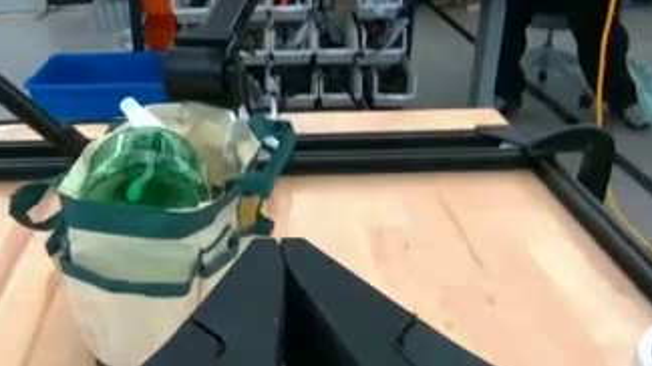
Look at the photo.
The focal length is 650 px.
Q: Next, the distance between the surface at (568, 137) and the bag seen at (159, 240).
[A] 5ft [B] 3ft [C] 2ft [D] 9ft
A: C
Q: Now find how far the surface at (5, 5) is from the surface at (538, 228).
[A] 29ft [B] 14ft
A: B
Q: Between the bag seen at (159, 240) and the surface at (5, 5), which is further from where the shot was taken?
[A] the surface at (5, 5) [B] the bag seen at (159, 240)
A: A
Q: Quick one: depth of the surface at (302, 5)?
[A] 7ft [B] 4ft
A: A
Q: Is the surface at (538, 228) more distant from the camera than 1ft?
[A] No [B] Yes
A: B
